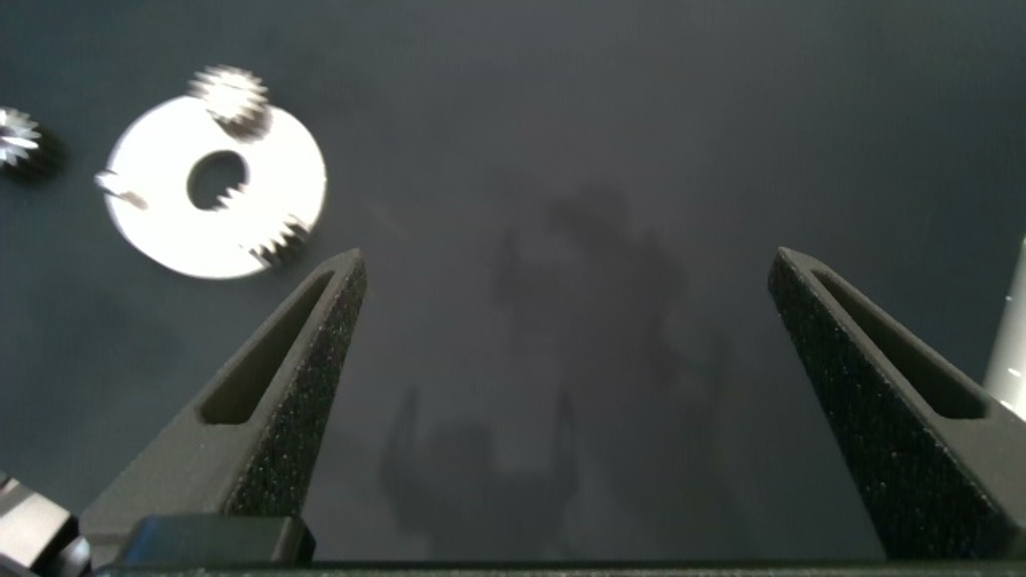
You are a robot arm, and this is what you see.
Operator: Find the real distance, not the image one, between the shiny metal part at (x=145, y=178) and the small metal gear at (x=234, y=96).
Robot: 89 millimetres
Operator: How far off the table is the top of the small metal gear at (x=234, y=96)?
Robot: 43 millimetres
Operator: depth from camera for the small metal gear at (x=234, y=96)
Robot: 344 millimetres
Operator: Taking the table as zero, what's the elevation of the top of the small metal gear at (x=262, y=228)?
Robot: 28 millimetres
